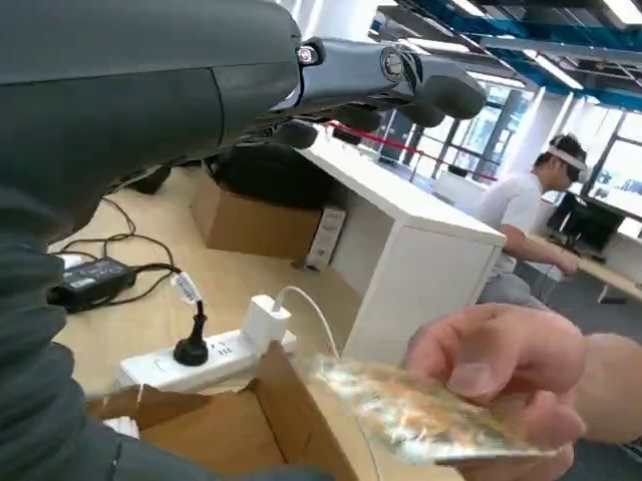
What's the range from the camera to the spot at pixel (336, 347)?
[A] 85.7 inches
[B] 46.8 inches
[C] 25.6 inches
C

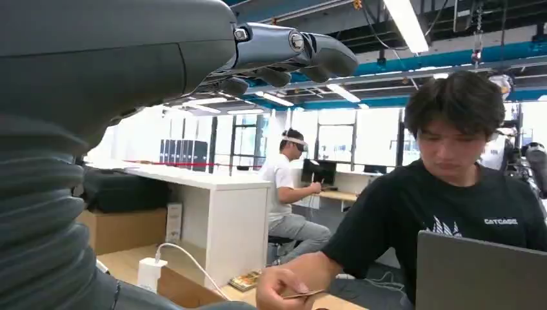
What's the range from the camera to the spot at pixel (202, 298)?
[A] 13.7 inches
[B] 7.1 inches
A

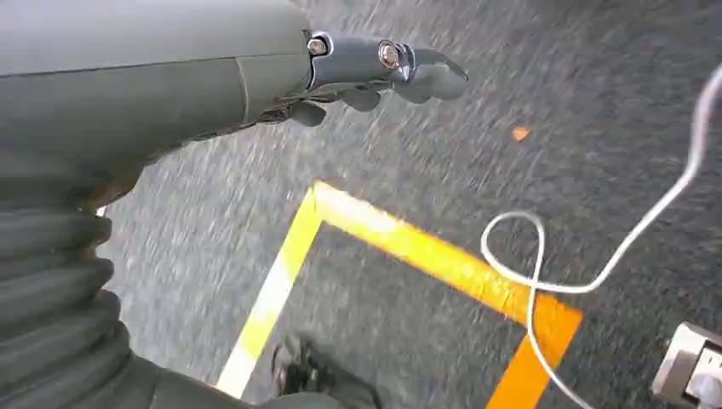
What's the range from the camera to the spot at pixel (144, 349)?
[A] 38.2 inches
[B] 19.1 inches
A

